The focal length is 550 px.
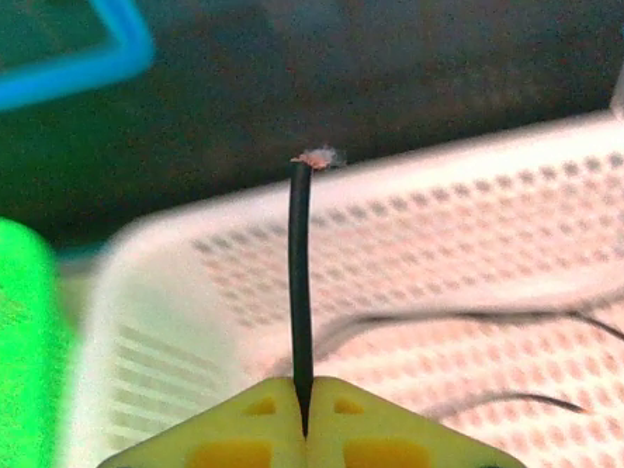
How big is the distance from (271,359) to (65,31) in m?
0.217

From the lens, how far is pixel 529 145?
25.7 cm

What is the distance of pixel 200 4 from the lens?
0.264m

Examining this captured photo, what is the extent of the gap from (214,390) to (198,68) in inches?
7.09

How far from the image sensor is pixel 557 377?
11.81 inches

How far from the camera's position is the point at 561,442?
285mm

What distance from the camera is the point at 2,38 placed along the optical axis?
269 mm

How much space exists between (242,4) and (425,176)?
0.124 meters

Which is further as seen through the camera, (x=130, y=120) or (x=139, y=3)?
(x=130, y=120)

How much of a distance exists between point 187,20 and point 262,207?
4.02 inches

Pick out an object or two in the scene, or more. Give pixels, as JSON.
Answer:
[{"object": "thin black cable", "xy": [300, 270]}]

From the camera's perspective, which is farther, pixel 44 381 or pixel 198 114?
pixel 198 114

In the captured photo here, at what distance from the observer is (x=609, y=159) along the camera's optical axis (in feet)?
0.852

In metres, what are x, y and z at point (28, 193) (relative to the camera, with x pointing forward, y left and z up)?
(0.377, 0.198, 0.029)

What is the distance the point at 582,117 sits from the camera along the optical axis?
35.9cm

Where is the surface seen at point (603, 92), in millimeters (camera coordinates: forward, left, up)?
(340, -181, 89)

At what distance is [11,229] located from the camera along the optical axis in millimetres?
316

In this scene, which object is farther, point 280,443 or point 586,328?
point 586,328
